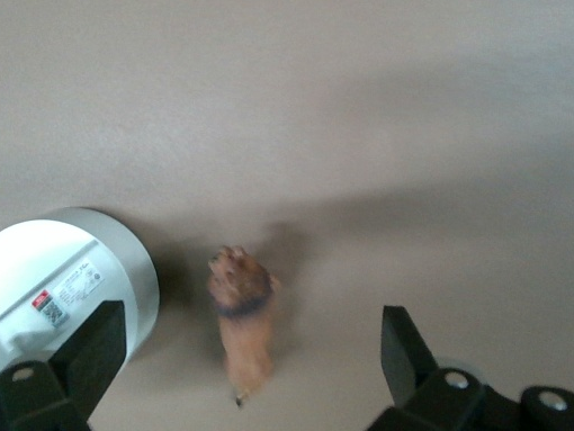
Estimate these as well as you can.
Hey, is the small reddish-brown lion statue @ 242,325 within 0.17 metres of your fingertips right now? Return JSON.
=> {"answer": true}
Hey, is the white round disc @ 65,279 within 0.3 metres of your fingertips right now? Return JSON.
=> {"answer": true}
